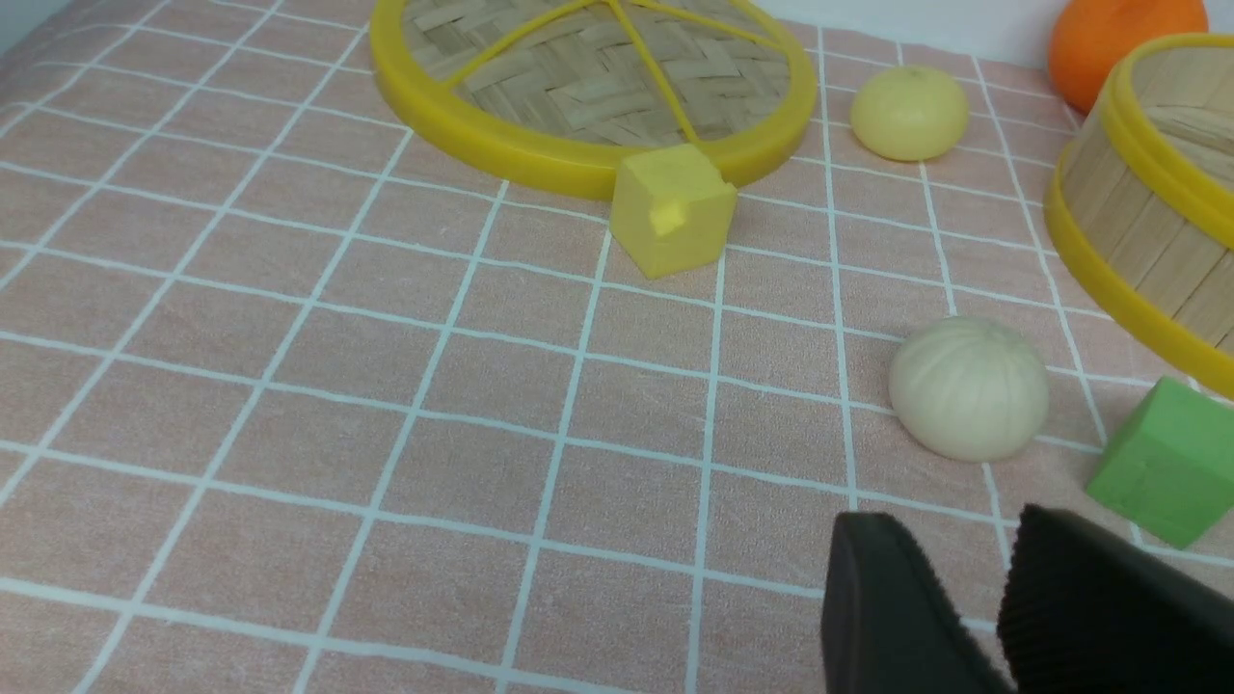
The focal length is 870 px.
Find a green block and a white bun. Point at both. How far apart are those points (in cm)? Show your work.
Green block: at (1166, 464), depth ≈ 29.8 cm
White bun: at (969, 388), depth ≈ 30.4 cm
Offset in the image plane ≈ 6.9 cm
Depth offset = 30.4 − 29.8 = 0.6 cm
Straight-line distance = √(offset in the image plane² + depth offset²) = √(6.9² + 0.6²) = 6.9 cm
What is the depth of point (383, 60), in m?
0.421
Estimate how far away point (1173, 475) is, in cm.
29.8
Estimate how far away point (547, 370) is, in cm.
32.3
